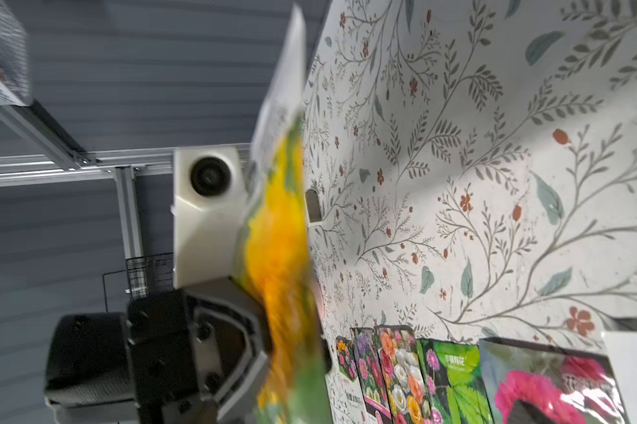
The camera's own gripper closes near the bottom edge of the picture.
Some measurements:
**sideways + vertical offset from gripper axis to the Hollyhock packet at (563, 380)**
11.5 centimetres right; 6.9 centimetres down

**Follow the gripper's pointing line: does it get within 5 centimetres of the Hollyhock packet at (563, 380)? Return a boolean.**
false

